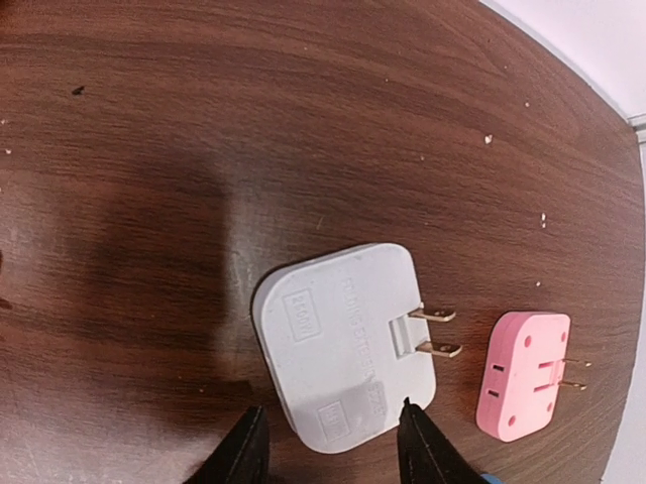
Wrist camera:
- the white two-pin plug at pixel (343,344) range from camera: 10 centimeters
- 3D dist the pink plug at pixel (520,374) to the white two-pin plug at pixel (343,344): 10 centimeters
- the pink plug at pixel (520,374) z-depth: 13 centimeters
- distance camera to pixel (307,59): 12 centimeters
